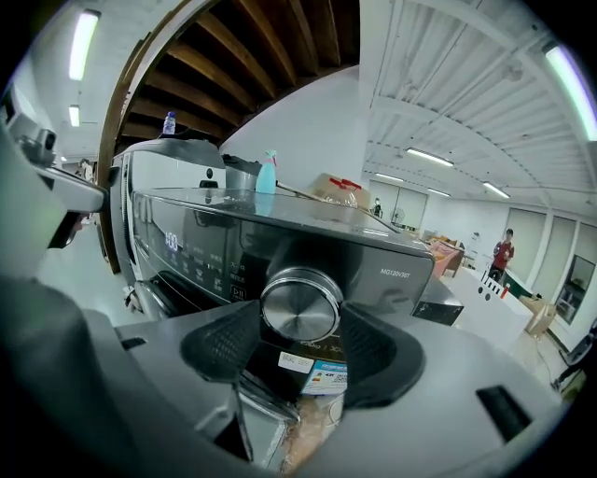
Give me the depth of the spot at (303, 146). 1.437 m.
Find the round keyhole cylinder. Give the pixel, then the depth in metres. Not found.
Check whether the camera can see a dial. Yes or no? Yes.
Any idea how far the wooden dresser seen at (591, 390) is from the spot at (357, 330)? Wooden dresser not visible.
